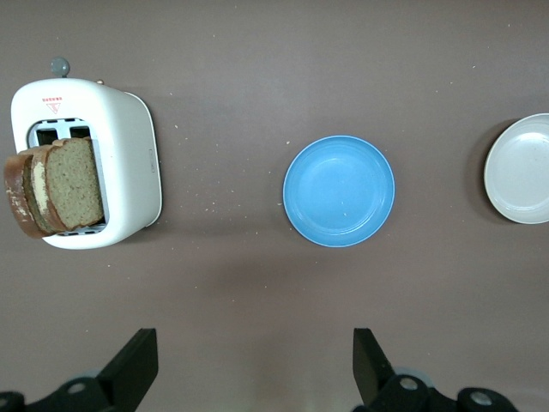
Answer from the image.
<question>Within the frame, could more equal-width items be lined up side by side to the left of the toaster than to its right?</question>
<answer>No.</answer>
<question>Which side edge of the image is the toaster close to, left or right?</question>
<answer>Left.</answer>
